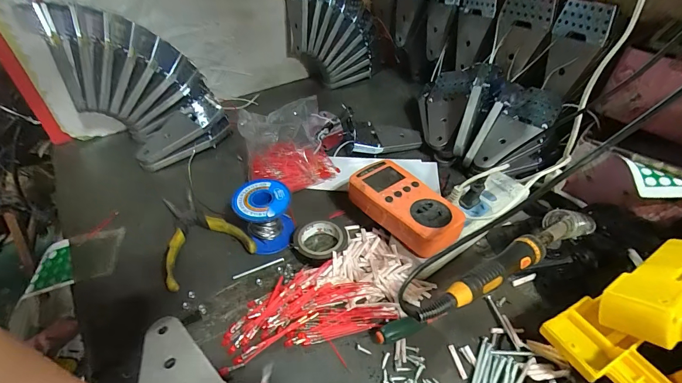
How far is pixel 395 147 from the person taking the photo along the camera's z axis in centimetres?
52.9

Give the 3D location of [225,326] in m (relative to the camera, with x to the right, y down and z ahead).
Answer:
(-0.110, 0.128, 0.328)

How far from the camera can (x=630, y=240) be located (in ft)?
1.287

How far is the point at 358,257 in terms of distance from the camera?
38.7 centimetres

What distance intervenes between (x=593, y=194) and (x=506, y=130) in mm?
137

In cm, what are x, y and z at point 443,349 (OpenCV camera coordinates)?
(9.4, 14.6, 31.8)

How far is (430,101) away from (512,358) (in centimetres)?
39.6

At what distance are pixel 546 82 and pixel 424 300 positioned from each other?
0.364 meters

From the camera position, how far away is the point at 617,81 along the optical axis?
453 millimetres

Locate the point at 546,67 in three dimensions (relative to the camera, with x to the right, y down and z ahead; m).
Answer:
(0.291, -0.175, 0.487)

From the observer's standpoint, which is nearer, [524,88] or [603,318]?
[603,318]

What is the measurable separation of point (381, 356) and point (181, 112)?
448mm

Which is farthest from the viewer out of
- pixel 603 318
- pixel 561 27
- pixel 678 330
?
pixel 561 27

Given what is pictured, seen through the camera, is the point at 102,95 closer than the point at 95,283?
No

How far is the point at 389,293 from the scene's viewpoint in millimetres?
348

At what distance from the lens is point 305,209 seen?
1.523 feet

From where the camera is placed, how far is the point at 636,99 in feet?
1.441

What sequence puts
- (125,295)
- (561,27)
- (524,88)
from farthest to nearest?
1. (524,88)
2. (561,27)
3. (125,295)

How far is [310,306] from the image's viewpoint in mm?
339

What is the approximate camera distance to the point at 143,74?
1.617ft

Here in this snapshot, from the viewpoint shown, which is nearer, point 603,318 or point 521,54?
point 603,318

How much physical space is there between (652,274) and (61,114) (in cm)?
73.0

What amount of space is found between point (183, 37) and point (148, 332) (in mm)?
460
